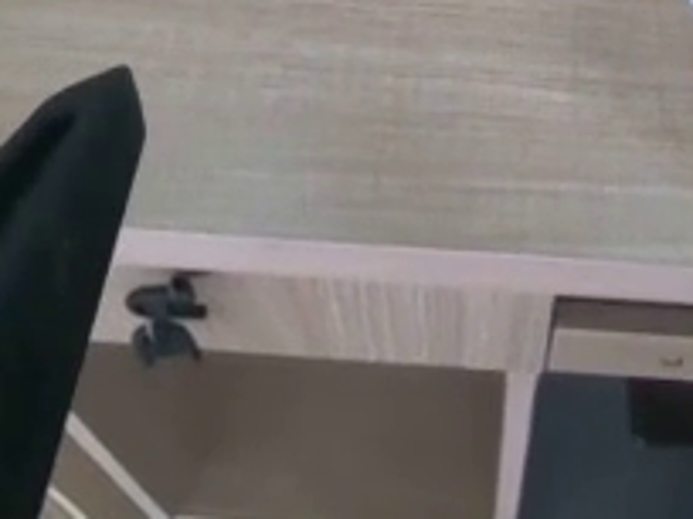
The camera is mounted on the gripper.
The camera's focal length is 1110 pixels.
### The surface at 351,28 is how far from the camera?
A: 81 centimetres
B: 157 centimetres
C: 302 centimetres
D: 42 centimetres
D

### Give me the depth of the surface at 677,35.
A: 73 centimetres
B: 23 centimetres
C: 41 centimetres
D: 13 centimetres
C

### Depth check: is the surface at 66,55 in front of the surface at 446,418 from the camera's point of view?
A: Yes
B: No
A

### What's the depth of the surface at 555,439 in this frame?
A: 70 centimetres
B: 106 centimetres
B

